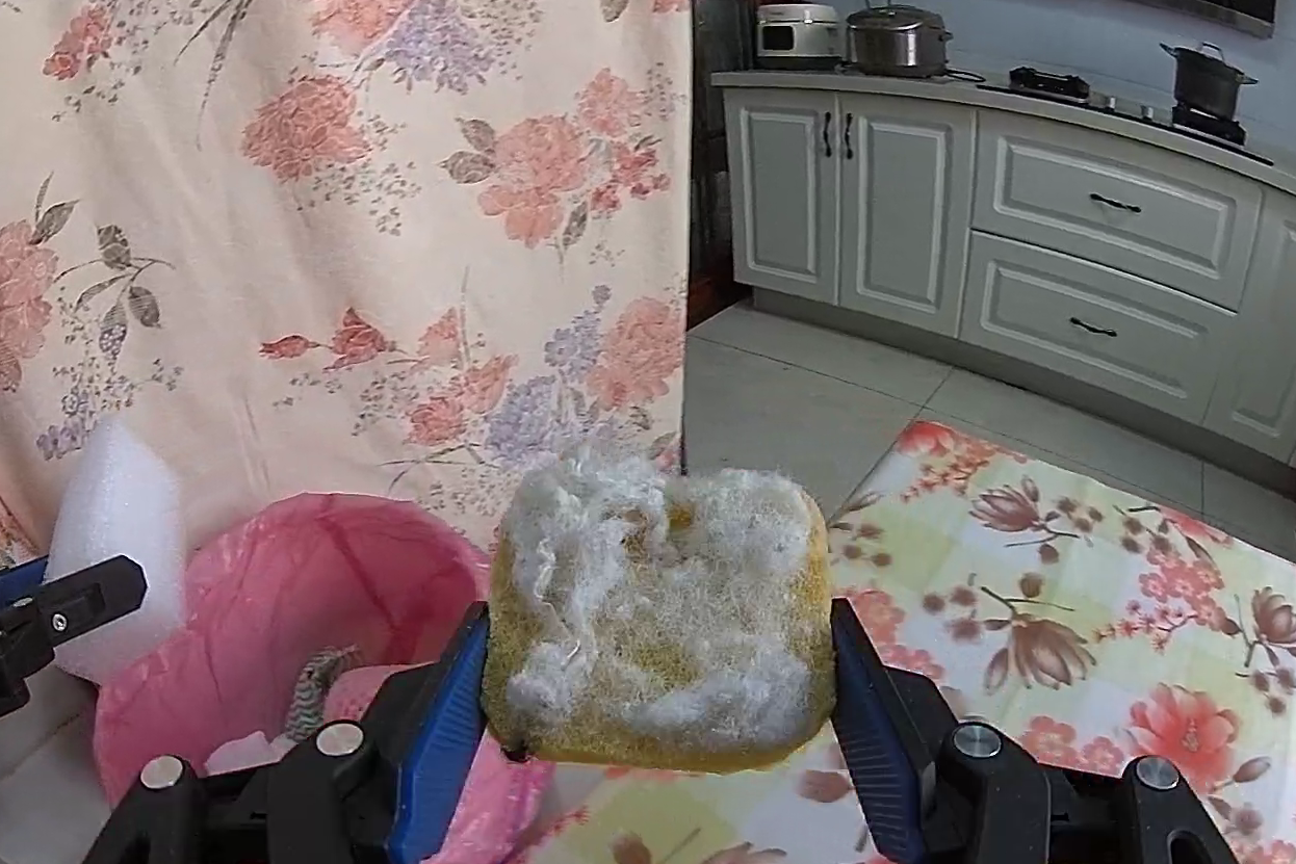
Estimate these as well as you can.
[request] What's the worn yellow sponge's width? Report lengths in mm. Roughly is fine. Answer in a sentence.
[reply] The width of the worn yellow sponge is 55 mm.
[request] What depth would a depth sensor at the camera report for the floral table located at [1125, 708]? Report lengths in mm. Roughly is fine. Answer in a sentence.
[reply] From the viewpoint of this photo, the floral table is 252 mm away.
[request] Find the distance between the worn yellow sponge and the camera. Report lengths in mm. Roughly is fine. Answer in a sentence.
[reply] The z-distance from the camera to the worn yellow sponge is 97 mm.
